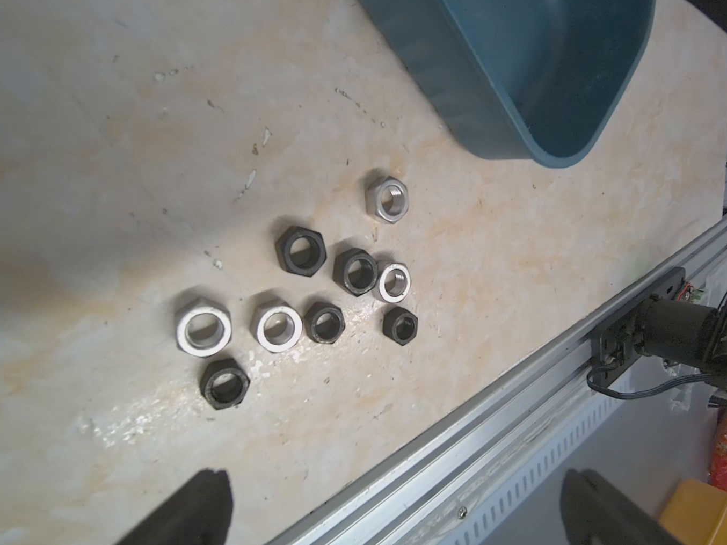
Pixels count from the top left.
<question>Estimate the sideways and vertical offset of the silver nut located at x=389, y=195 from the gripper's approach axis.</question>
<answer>The in-plane displacement from the gripper axis to the silver nut located at x=389, y=195 amounts to 0.3 centimetres to the right and 2.9 centimetres up.</answer>
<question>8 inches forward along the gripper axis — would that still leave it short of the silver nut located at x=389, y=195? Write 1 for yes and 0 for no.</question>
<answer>0</answer>
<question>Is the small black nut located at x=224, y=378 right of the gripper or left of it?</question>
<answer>My answer: left.</answer>
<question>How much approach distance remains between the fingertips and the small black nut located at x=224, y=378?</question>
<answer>8.3 centimetres or so.</answer>
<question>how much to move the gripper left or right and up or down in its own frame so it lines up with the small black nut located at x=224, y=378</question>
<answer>Move the gripper 8.4 centimetres to the left and 4.2 centimetres down.</answer>
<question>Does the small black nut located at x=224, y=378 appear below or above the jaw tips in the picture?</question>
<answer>The small black nut located at x=224, y=378 appears above the jaw tips in the picture.</answer>
